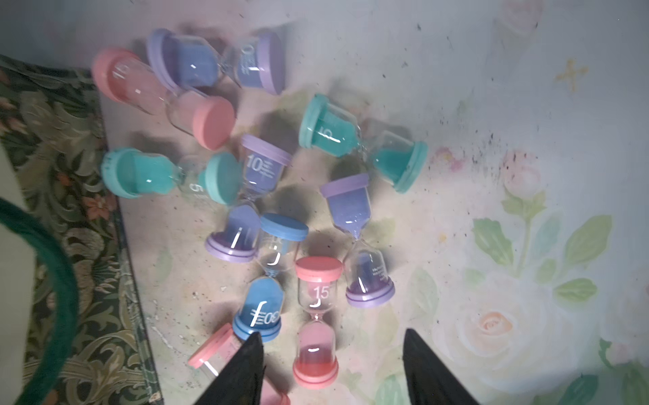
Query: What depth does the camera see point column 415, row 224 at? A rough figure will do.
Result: About 22 centimeters
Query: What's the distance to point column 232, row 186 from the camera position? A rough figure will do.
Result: About 21 centimeters
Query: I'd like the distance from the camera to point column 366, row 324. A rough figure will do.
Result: About 23 centimeters
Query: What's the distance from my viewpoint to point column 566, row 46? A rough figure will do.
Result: About 20 centimeters
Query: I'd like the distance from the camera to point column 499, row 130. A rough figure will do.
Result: About 21 centimeters
